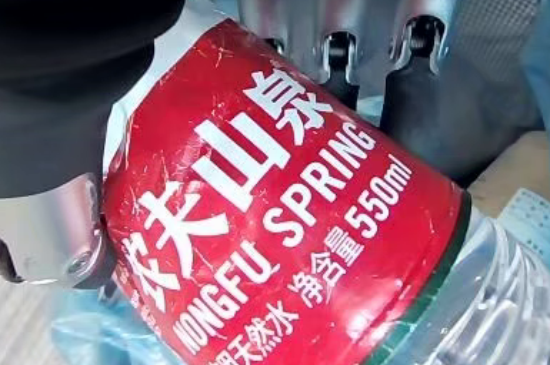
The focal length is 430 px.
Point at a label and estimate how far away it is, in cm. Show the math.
Pixel: (285, 240)
Endpoints: (124, 139), (396, 342)
Size in the image = sqrt((396 - 124)^2 + (342 - 139)^2) = 339 px
Physical size ≈ 5.5 cm
Distance from the camera = focal length * physical size / size in the image = 430 * 5.5 / 339 = 7.0 cm
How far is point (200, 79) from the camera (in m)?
0.074
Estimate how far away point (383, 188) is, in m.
0.068
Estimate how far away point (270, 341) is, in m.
0.068
